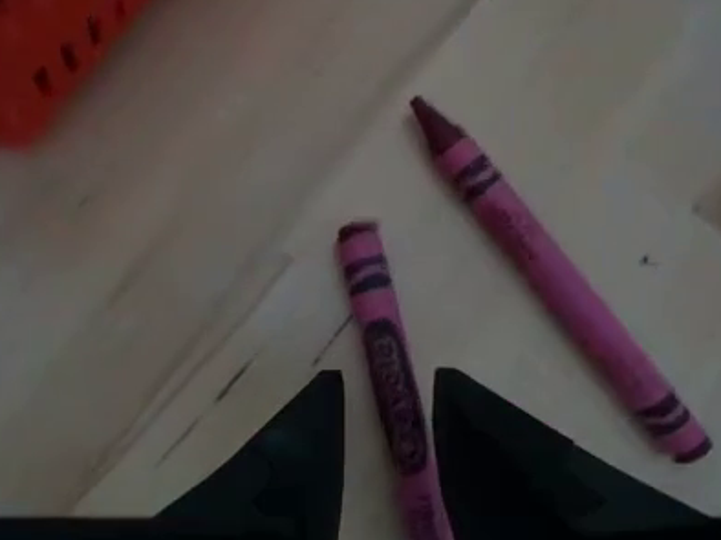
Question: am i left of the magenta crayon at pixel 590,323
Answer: Yes

